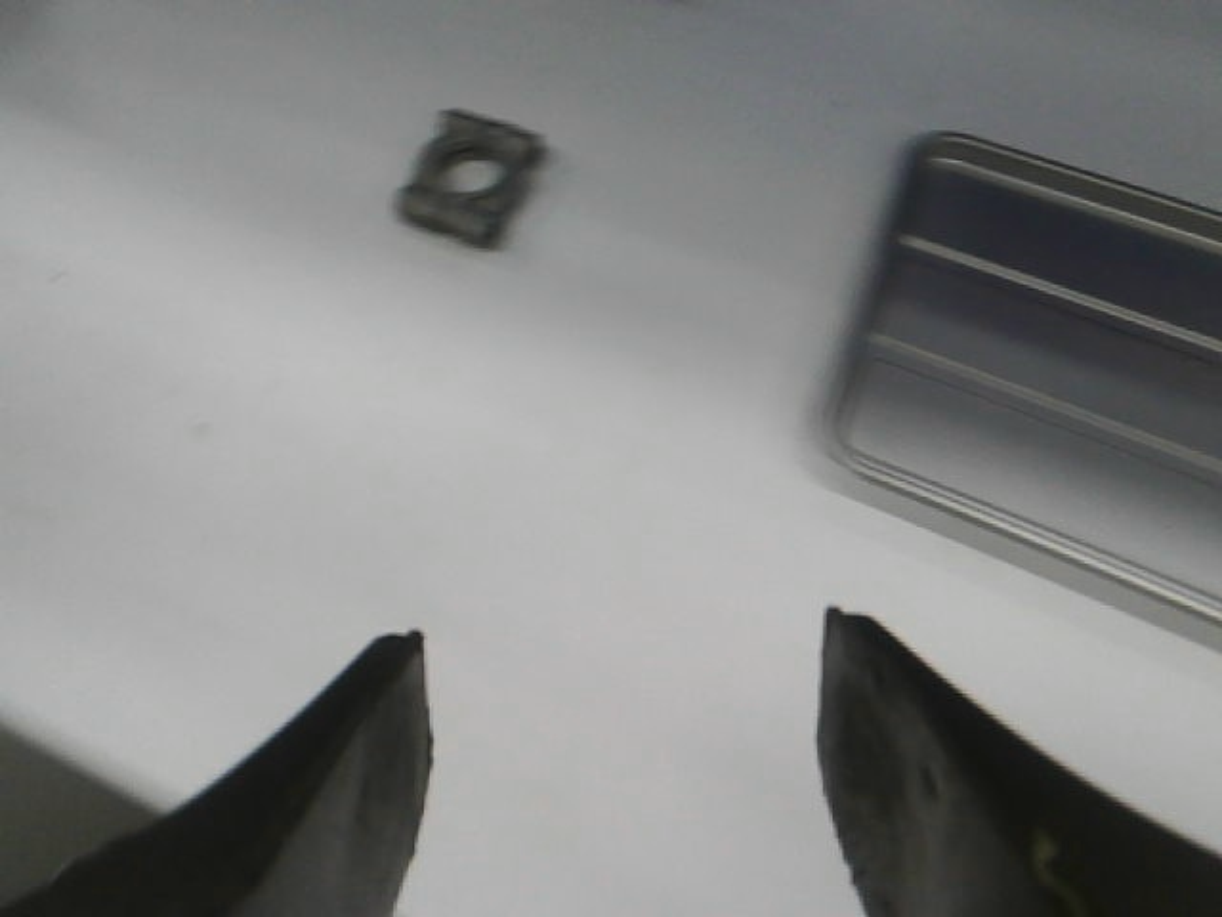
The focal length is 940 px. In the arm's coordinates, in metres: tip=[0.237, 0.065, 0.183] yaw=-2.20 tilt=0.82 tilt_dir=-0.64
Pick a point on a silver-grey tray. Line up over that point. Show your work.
Silver-grey tray: at (1033, 390)
Going straight down, the gripper lands at: (621, 815)
Offset right in the image ≈ 0.141 m
Offset up in the image ≈ 0.130 m
Image right, in the arm's axes = (cos(yaw), sin(yaw)) = (cos(-2.20), sin(-2.20)) = (-0.589, -0.808)
Image up, in the arm's axes = (-sin(yaw), cos(yaw)) = (0.808, -0.589)
Move = offset right × image right + offset up × image up = 0.141 × (-0.589, -0.808) + 0.130 × (0.808, -0.589) = (0.022, -0.190) m
Goal = tip + move = (0.237, 0.065) + (0.022, -0.190) = (0.259, -0.125) m
Length of the move = √(0.022² + (-0.190)²) = 0.191 m
Lined up before moving (within 0.02 m)? 0.191 ≥ 0.02, so no
